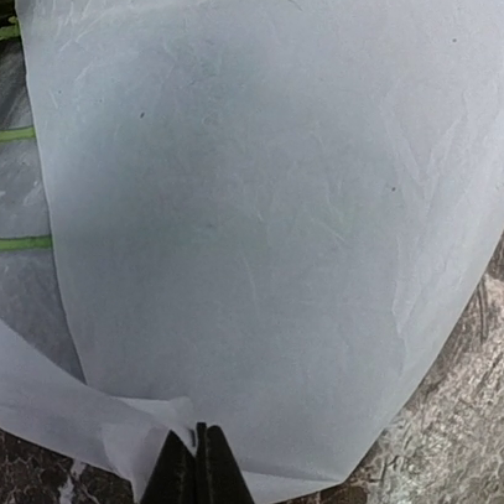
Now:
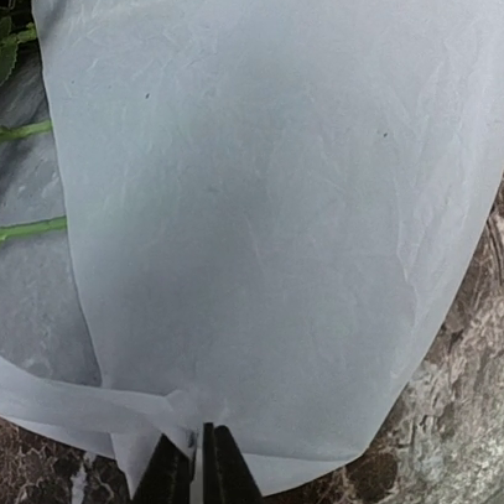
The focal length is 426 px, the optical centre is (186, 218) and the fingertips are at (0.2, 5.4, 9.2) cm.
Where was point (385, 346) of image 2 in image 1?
[372, 391]
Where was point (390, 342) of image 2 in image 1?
[377, 388]
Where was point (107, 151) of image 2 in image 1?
[93, 168]
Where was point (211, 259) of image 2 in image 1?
[200, 294]
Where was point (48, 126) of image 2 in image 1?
[32, 134]
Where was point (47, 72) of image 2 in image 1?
[31, 76]
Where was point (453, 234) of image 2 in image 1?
[448, 295]
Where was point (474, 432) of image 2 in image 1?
[440, 473]
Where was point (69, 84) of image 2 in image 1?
[56, 94]
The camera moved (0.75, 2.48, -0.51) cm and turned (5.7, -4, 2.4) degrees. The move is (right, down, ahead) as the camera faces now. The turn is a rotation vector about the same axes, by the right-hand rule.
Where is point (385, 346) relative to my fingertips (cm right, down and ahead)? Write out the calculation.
Same point in image 1: (372, 391)
Lens distortion: too large to triangulate
Estimated depth ~ 11.0 cm
Right of the camera ~ 5.8 cm
Down from the camera ~ 3.7 cm
From the fingertips = (right, down, depth) - fingertips = (5.8, 3.7, 11.0) - (0.2, 5.4, 9.2) = (5.6, -1.7, 1.8) cm
Between the fingers? no
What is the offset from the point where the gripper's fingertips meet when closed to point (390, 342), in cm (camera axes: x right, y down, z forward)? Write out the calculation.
Same point in image 1: (377, 388)
Lens distortion: too large to triangulate
Estimated depth ~ 10.9 cm
Right of the camera ~ 5.9 cm
Down from the camera ~ 3.6 cm
From the fingertips = (right, down, depth) - fingertips = (5.9, 3.6, 10.9) - (0.2, 5.4, 9.2) = (5.7, -1.8, 1.7) cm
Between the fingers? no
